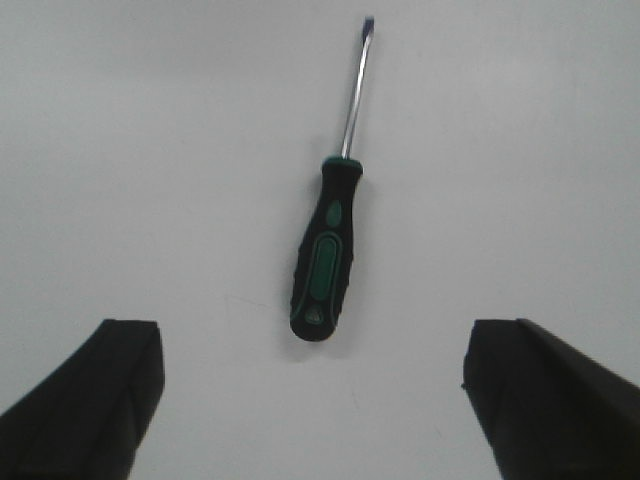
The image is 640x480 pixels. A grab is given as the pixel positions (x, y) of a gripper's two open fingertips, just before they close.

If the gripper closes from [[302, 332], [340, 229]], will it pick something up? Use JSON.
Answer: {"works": false, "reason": "too_narrow"}

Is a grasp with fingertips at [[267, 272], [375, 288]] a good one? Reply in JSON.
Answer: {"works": true}

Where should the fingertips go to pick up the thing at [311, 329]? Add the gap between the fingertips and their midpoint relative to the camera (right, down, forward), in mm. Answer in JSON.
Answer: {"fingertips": [[283, 237], [371, 259]], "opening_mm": 53, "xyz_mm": [4, 14, 291]}

